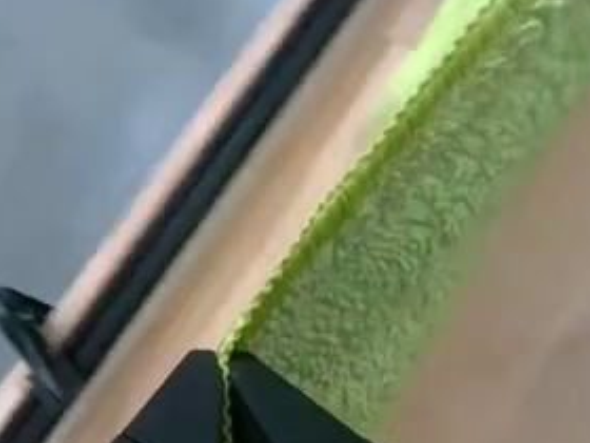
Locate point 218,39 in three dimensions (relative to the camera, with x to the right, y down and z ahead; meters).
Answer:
(-0.166, -0.380, 1.448)

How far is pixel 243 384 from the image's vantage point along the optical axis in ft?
0.297

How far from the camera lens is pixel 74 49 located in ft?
4.939

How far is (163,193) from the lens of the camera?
377mm

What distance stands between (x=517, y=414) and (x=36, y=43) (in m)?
1.482

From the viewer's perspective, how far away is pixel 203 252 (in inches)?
14.70

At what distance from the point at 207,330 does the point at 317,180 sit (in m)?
0.099

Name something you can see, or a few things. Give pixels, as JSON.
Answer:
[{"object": "top hem", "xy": [416, 159]}]

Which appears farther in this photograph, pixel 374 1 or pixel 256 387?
pixel 374 1

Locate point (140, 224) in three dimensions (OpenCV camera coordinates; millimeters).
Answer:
(-86, 2, 369)

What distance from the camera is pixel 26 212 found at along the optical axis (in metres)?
1.386

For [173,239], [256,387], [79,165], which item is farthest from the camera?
[79,165]

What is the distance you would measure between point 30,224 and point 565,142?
1.222m

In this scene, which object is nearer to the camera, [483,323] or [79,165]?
[483,323]

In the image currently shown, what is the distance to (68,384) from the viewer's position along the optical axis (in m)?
0.349

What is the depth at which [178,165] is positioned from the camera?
1.257 ft

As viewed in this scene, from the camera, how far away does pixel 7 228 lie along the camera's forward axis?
138.2 cm
